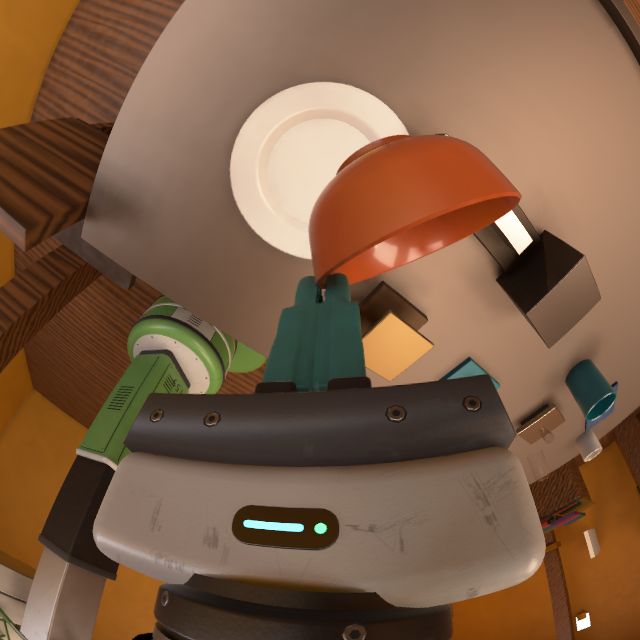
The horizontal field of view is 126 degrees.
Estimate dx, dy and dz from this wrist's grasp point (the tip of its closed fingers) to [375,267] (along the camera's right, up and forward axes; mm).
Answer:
(32, 22, 29)

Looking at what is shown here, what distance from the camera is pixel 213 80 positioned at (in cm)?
25.9

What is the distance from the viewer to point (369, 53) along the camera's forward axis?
0.237 meters

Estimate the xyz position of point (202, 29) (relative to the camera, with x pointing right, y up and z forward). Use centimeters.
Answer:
(-14.8, 36.7, 21.3)

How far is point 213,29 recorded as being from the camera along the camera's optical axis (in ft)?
0.704

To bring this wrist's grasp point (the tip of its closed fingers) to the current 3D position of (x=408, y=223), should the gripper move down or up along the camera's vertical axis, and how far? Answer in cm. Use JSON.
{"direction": "up", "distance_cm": 1.8}

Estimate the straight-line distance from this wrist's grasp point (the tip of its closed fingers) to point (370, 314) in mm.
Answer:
285

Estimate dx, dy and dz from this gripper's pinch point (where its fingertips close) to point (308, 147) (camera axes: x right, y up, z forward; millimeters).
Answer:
(-17, 196, 155)

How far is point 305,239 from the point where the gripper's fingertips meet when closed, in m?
0.234

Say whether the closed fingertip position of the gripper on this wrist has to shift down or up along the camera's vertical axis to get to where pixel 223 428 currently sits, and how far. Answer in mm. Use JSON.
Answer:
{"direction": "down", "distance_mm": 37}

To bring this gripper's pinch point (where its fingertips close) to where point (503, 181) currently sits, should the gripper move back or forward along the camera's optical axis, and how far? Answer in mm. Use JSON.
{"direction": "back", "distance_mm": 69}

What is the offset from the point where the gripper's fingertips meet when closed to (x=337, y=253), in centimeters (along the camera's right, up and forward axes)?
(0.3, 1.2, -5.1)

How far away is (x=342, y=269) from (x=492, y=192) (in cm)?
10.0

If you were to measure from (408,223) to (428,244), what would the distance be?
106mm

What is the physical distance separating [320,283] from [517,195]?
0.300 feet

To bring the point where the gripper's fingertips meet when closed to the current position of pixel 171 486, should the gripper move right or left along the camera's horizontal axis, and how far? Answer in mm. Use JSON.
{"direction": "left", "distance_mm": 34}

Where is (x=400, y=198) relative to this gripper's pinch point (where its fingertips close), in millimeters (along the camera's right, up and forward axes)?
(22, 27, -69)

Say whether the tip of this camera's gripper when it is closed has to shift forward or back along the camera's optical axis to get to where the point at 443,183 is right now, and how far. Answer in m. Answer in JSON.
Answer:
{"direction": "back", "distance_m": 0.073}

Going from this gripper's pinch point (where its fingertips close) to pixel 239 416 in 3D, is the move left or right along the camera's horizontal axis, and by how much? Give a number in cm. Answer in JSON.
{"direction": "left", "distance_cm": 2.2}

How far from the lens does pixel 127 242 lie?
390 mm
